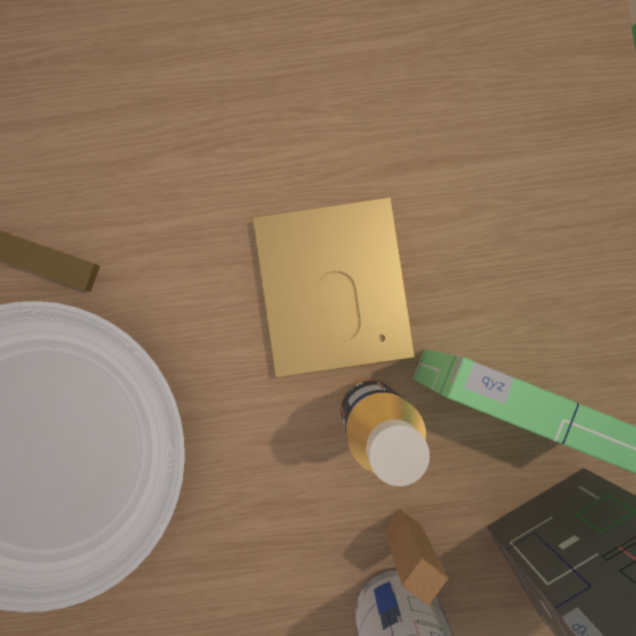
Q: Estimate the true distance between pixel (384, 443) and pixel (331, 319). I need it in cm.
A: 13 centimeters
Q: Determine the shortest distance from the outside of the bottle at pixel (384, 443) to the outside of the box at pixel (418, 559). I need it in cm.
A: 6 centimeters
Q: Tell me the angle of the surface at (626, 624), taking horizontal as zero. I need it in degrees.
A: 90°
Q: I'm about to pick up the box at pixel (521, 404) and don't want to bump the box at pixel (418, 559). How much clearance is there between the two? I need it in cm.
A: 10 centimeters
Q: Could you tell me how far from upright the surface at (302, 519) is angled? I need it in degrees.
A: 90°
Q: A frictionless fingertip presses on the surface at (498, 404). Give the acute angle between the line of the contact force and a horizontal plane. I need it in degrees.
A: 90°
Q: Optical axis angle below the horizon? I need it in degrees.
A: 89°
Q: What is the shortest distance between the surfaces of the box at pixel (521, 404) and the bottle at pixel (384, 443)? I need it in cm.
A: 2 centimeters
